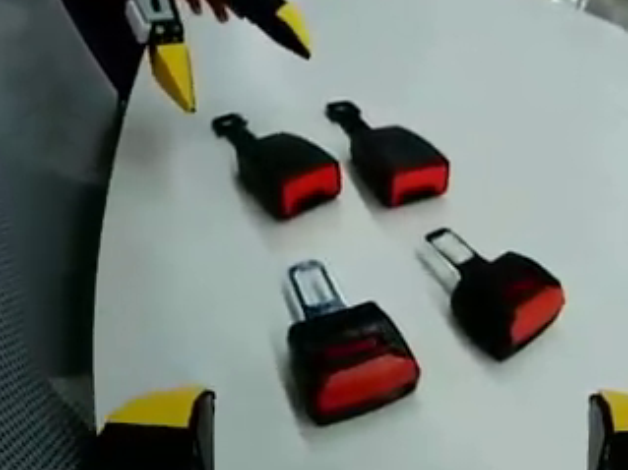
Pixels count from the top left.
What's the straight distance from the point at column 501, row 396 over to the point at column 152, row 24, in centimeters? Roughly 32.0 cm.
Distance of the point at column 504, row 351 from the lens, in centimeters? Roughly 18.8 cm.
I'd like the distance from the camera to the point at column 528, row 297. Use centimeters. Roughly 18.6 cm.
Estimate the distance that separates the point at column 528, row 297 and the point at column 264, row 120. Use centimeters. Roughly 27.9 cm.
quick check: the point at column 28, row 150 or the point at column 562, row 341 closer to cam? The point at column 562, row 341.
